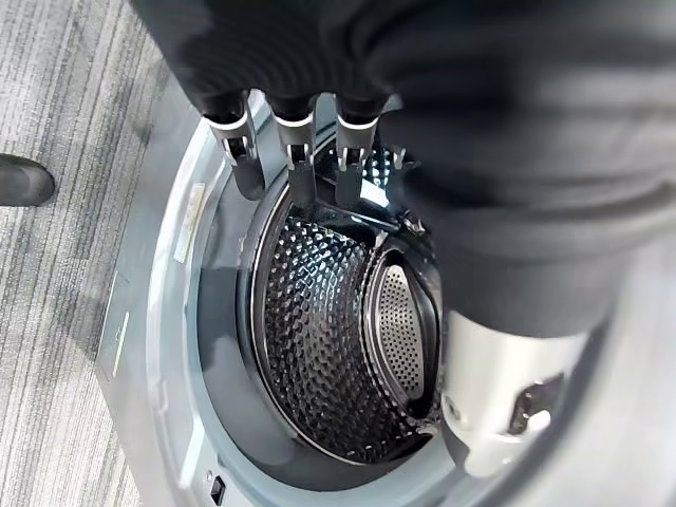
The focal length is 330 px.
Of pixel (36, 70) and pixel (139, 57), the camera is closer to pixel (36, 70).
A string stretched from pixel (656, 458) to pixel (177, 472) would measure 14.2 inches.
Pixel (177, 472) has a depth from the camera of 12.4 inches.
